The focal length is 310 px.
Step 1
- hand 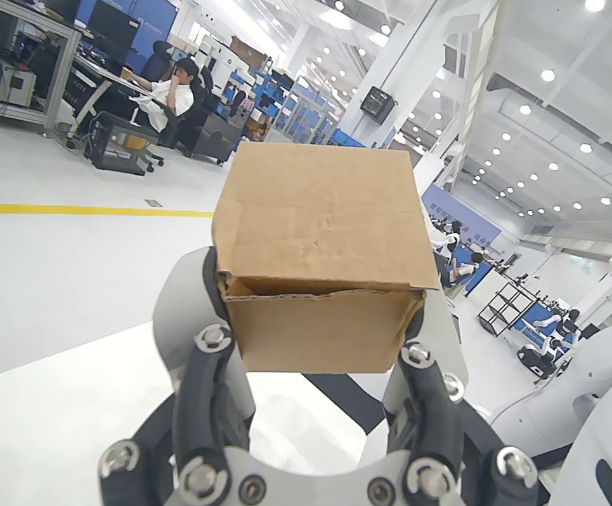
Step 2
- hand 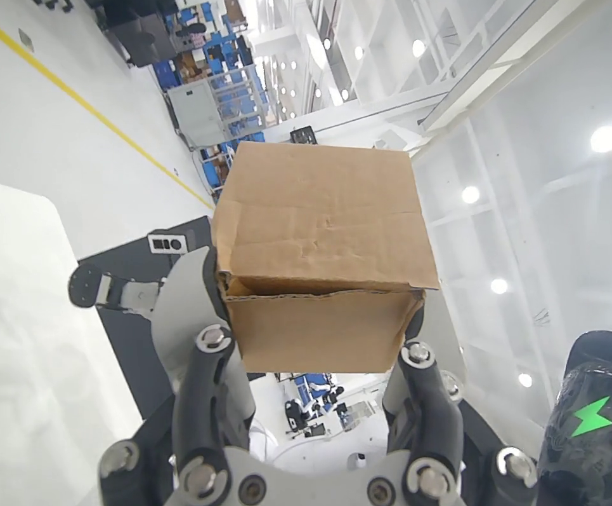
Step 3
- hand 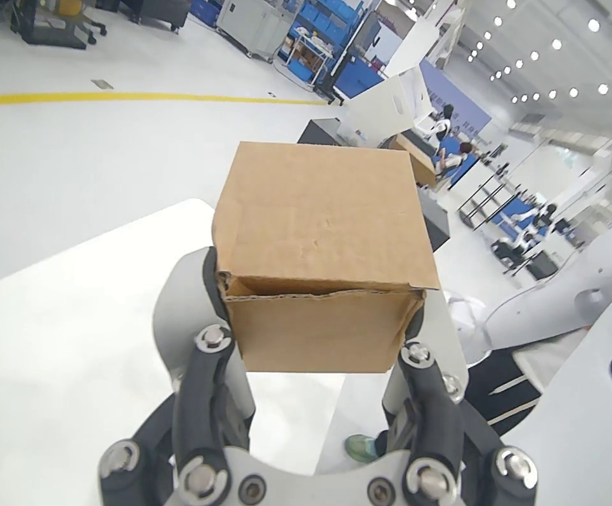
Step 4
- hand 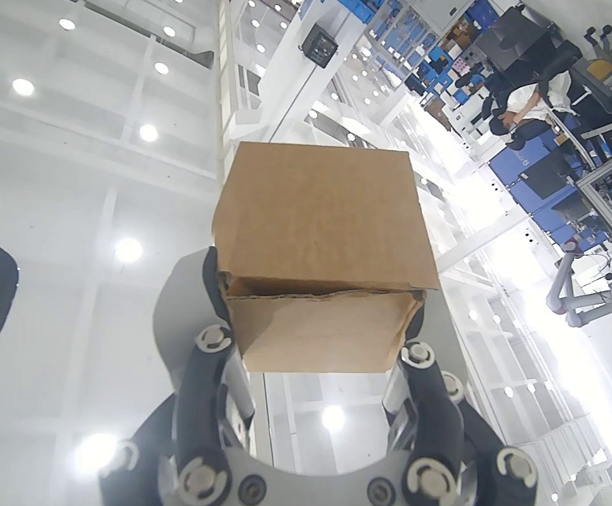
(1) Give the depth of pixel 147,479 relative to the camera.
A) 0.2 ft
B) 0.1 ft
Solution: A
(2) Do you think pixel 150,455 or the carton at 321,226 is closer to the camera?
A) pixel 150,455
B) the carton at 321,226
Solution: A
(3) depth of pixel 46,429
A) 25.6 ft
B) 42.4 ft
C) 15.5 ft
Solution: C
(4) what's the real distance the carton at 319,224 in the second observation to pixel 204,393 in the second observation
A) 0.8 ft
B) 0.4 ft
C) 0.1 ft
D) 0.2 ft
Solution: D
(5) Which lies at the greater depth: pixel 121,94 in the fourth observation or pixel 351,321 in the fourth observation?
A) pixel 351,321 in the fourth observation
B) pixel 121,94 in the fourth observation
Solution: B
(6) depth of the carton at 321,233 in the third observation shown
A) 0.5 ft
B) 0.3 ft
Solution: B
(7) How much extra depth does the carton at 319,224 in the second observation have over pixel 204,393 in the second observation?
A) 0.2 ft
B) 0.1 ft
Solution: B
